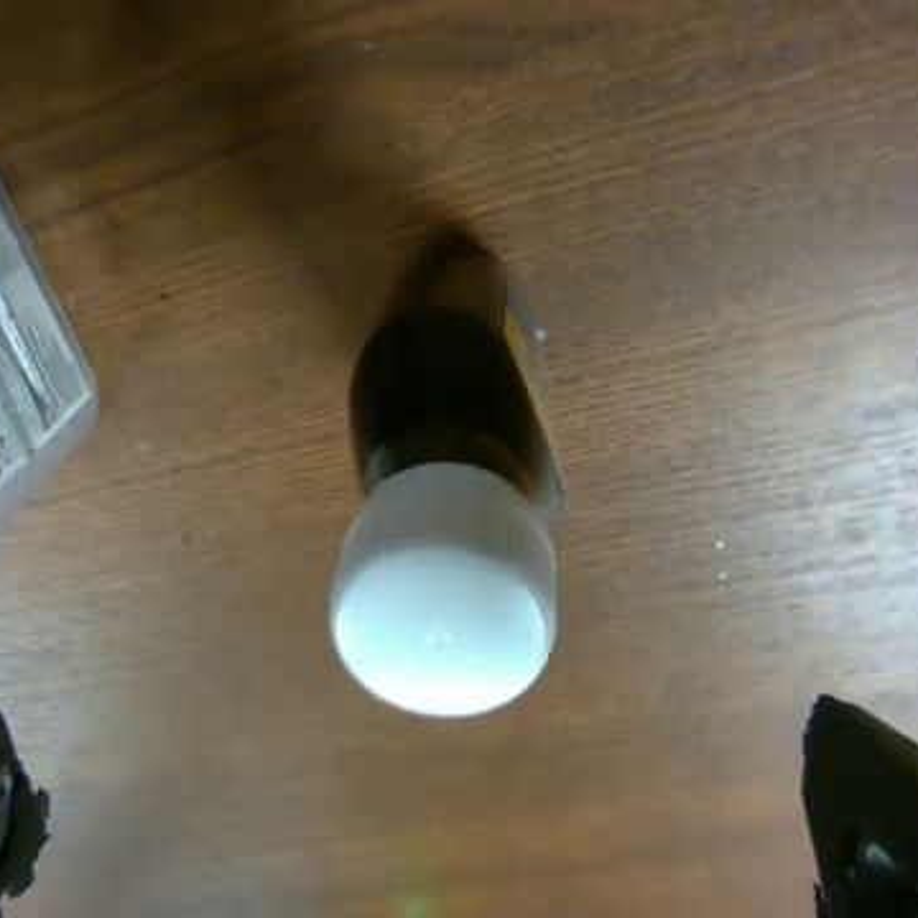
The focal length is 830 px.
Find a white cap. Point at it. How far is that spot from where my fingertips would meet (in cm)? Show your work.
Where the fingertips would meet: pixel (375, 760), depth ≈ 9.5 cm
White cap: pixel (444, 577), depth ≈ 10.3 cm
Ahead = object depth - fingertip depth = 10.3 - 9.5 = 0.8 cm
Right of the fingertips ≈ 0.9 cm
Down from the fingertips ≈ -2.0 cm
Straight-line distance = √(ahead² + right² + down²) = √(0.8² + 0.9² + (-2.0)²) = 2.3 cm
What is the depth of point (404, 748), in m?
0.269
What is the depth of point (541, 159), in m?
0.183
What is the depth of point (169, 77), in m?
0.185
